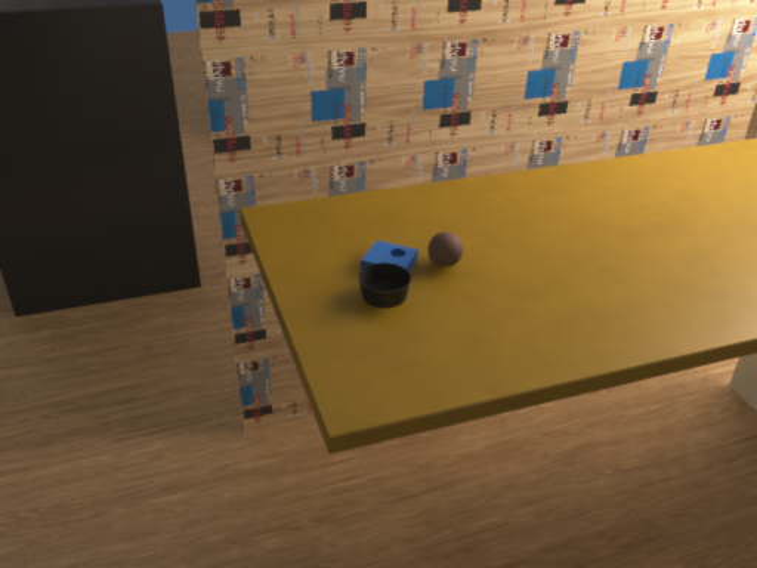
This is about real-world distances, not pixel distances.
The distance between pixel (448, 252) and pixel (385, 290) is 0.119 metres.
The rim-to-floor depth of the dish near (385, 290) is 0.031 metres.
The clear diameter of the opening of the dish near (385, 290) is 0.076 metres.
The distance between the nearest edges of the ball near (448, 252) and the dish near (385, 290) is 0.065 metres.
